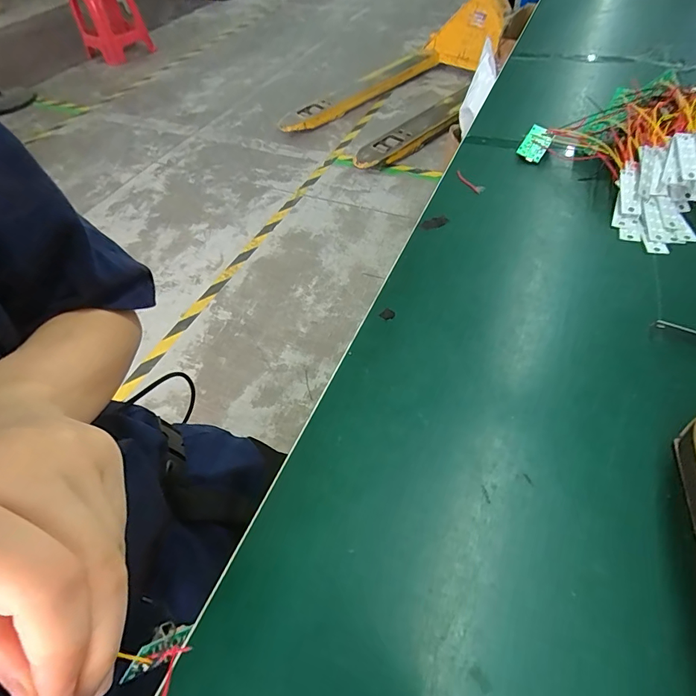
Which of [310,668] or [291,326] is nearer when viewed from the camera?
[310,668]

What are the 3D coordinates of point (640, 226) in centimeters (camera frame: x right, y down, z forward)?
(25.4, -10.6, 36.1)

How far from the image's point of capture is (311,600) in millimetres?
214

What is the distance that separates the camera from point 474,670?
19.0 cm

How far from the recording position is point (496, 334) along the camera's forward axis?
0.306m

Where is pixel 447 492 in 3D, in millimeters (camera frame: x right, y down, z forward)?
(56, 82, 239)

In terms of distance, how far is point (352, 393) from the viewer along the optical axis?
0.287 metres

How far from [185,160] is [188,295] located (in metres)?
1.092

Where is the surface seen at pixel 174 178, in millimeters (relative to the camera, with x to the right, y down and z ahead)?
(-842, -821, 2014)

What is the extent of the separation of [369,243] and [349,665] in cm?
147.7

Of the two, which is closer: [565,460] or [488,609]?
[488,609]

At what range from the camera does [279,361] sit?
1261 millimetres

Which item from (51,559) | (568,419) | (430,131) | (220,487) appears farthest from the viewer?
(430,131)

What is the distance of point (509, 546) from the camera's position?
22.0 cm

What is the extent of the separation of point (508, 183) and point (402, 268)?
0.165 metres

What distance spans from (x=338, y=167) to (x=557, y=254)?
71.06 inches

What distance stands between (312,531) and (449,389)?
0.410 feet

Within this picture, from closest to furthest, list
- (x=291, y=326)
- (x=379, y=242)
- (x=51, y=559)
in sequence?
(x=51, y=559) → (x=291, y=326) → (x=379, y=242)

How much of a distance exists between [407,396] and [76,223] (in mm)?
237

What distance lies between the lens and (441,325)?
0.320m

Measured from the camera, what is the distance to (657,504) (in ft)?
0.742

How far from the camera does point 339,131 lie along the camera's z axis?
7.571 ft

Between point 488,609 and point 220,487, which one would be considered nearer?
point 488,609
